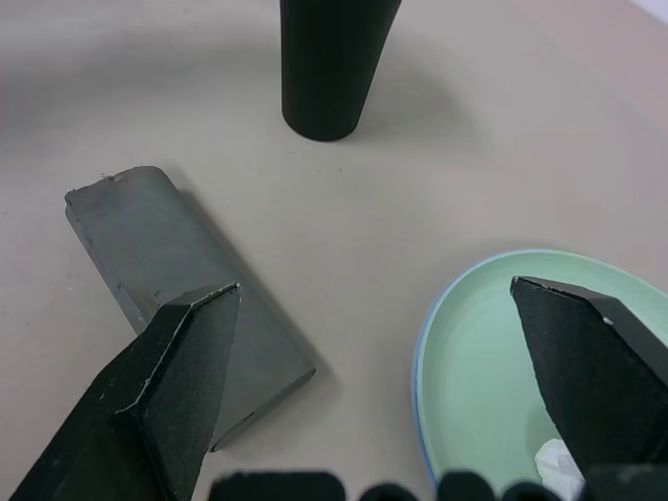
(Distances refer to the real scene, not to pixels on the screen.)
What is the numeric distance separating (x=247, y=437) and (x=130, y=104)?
0.814ft

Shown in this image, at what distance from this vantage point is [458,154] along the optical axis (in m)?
0.322

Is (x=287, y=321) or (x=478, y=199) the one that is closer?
(x=287, y=321)

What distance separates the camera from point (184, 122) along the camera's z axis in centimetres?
29.8

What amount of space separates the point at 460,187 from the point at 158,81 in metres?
0.245

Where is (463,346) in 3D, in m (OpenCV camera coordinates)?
(0.074, 0.052, 0.224)

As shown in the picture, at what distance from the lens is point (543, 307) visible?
0.090m

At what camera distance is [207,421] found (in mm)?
82

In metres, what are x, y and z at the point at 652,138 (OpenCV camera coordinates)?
(0.303, -0.104, 0.379)

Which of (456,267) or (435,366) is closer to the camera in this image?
(435,366)

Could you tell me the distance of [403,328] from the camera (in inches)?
9.29

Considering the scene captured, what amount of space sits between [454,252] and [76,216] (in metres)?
0.224

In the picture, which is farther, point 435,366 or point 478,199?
point 478,199

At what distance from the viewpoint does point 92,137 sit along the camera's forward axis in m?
0.281

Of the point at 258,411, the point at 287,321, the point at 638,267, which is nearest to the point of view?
the point at 258,411

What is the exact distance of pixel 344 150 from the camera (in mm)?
306

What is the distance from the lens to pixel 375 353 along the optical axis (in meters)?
0.225

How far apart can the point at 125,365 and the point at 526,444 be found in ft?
0.676

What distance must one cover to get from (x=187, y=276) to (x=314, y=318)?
0.237 ft

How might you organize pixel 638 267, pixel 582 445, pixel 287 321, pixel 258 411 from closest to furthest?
pixel 582 445 → pixel 258 411 → pixel 287 321 → pixel 638 267

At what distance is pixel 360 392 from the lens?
0.697 ft

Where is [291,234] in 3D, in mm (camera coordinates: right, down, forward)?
(-23, -10, 260)
